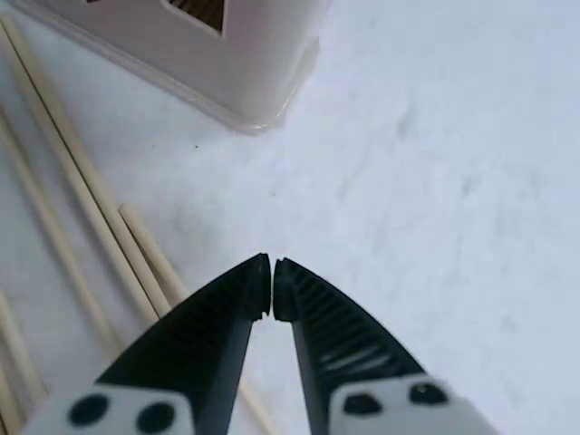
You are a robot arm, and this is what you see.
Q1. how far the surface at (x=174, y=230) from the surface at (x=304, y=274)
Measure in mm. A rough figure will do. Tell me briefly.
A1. Looks like 80 mm.

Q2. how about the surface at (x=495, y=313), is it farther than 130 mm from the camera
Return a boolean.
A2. true

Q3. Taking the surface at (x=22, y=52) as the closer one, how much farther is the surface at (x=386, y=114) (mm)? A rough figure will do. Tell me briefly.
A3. Approximately 34 mm.

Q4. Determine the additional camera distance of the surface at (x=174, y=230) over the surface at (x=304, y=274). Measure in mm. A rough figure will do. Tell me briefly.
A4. 58 mm.

